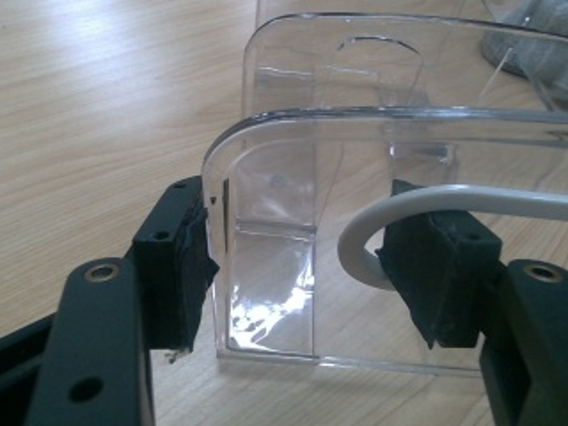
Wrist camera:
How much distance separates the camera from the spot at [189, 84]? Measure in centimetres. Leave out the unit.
30.3
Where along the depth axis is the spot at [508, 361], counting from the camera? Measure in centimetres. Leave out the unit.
7.1
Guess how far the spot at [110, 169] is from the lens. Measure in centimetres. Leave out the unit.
24.3
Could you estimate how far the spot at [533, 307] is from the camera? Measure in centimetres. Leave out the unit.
6.3
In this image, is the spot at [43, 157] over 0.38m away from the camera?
No.
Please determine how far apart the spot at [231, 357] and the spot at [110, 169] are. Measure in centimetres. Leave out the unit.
14.3
